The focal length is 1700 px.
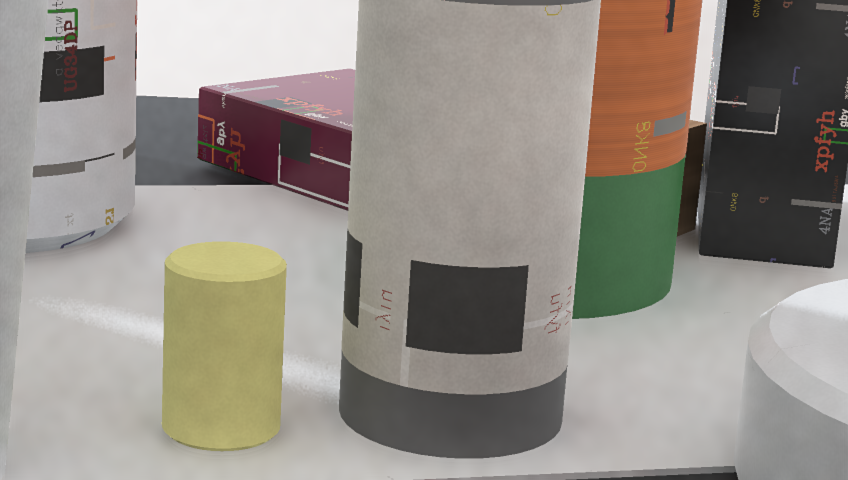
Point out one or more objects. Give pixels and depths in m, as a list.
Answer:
- cylinder (223,345): 0.357 m

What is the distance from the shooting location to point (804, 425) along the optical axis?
12.93 inches

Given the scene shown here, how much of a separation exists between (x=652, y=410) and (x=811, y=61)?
15.2 centimetres

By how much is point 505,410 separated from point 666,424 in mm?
47

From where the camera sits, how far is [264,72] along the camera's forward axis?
3270mm

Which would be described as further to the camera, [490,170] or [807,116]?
[807,116]

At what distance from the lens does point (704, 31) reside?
317.8 cm

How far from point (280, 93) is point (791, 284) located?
19.3 centimetres

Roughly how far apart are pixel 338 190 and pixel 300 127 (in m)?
0.026

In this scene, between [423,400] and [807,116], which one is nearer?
[423,400]

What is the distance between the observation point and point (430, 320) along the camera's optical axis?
360 millimetres

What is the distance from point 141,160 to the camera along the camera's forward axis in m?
0.605

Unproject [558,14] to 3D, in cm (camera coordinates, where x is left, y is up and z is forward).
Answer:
(-2.7, 4.6, 34.6)

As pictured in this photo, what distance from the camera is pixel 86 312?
44.4 cm

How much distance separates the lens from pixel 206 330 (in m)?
0.356

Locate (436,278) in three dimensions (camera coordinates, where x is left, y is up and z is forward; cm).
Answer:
(-0.3, -0.8, 35.8)

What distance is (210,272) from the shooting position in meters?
0.354

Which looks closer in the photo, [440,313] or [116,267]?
[440,313]
